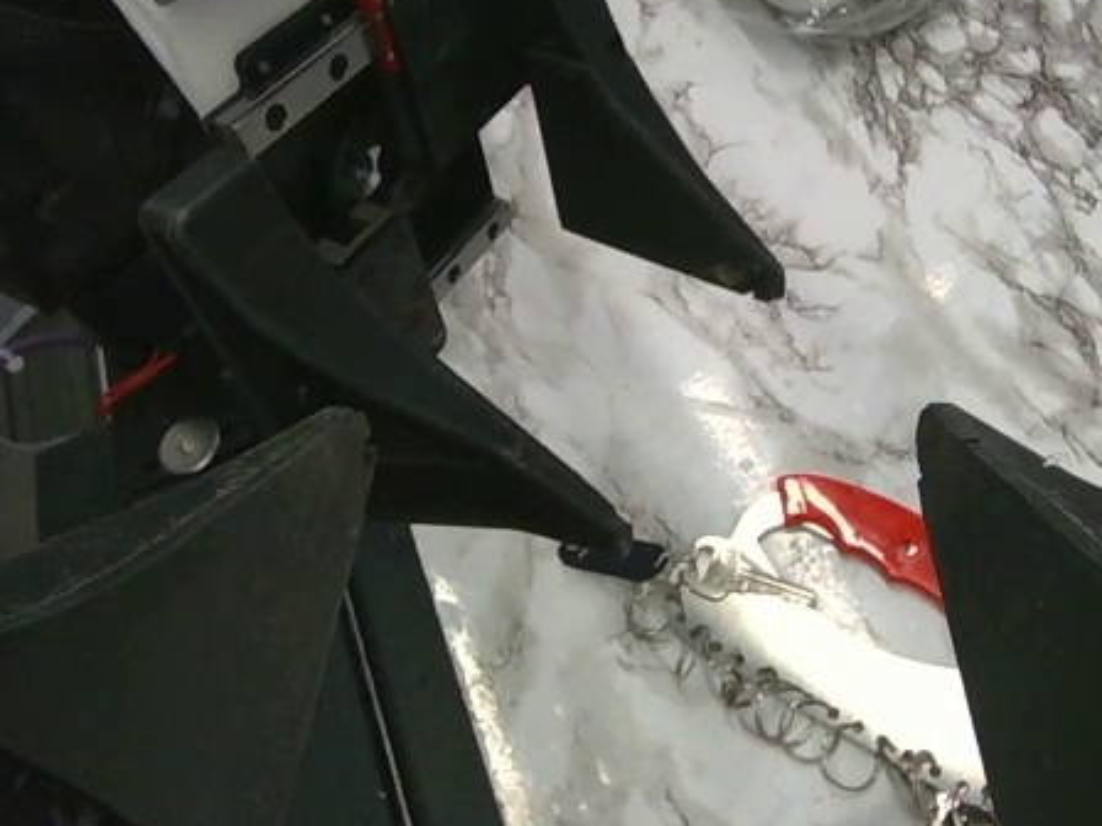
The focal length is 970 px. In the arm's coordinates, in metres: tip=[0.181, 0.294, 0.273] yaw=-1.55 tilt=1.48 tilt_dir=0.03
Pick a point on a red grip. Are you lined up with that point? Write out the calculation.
Red grip: at (869, 524)
Going straight down, the gripper lands at: (744, 743)
Offset right in the image ~ 0.056 m
Offset up in the image ~ 0.080 m
Image right, in the arm's axes = (cos(yaw), sin(yaw)) = (cos(-1.55), sin(-1.55)) = (0.021, -1.000)
Image up, in the arm's axes = (-sin(yaw), cos(yaw)) = (1.000, 0.021)
Move = offset right * image right + offset up * image up = 0.056 * (0.021, -1.000) + 0.080 * (1.000, 0.021) = (0.081, -0.054) m
New position = tip + move = (0.181, 0.294) + (0.081, -0.054) = (0.262, 0.240) m
Length of the move = sqrt(0.081**2 + (-0.054)**2) = 0.097 m
Lined up (within 0.02 m)? 0.097 >= 0.02, so no
